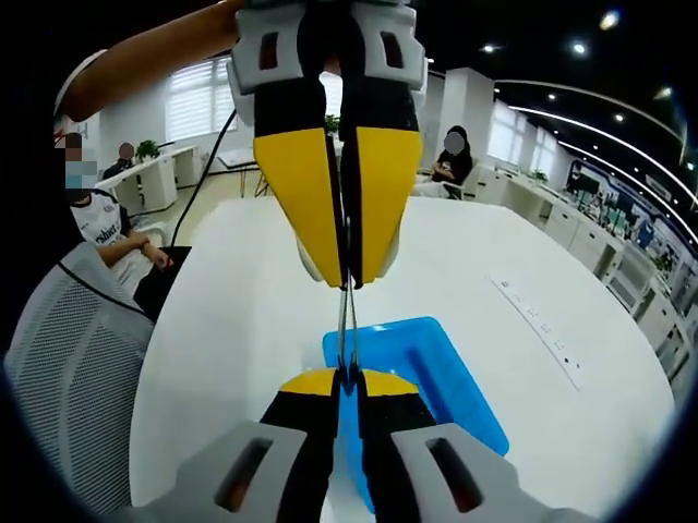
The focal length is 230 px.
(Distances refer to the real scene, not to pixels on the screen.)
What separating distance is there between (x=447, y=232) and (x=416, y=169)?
534 millimetres

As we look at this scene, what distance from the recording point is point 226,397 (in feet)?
0.588

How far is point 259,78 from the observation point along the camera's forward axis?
0.052 metres

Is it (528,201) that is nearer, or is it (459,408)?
(459,408)

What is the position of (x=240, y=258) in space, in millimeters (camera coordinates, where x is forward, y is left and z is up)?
(374, 196, 13)

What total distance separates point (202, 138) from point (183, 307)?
456.7cm

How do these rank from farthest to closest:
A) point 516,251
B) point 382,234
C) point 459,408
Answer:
1. point 516,251
2. point 459,408
3. point 382,234

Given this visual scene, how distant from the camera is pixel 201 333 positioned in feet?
0.773

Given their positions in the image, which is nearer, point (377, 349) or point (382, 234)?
point (382, 234)

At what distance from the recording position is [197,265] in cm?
34.4

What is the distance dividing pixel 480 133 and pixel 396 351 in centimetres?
467.9

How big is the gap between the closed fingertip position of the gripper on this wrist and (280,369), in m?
0.131

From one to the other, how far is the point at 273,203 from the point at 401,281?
429 millimetres

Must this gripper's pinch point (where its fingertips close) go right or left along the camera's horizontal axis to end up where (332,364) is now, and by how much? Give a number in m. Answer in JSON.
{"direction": "left", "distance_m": 0.021}

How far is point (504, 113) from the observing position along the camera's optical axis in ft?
10.957

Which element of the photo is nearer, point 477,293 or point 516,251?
point 477,293

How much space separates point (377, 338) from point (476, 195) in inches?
162.83

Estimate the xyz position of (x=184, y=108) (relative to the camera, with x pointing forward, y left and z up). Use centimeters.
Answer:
(267.1, 310.7, 294.7)

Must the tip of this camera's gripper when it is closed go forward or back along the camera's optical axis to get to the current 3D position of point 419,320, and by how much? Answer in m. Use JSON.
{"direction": "forward", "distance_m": 0.102}

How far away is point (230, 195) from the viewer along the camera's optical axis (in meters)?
2.786

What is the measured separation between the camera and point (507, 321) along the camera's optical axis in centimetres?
29.9

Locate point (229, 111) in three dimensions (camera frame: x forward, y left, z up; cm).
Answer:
(310.1, 224.1, 284.6)

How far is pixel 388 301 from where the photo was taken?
0.324 meters

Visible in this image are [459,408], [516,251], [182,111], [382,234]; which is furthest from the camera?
[182,111]

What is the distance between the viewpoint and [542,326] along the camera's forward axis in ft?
0.948

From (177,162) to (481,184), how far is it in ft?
17.331

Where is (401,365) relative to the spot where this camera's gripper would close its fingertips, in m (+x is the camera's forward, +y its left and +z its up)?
(0.109, -0.052, -0.049)
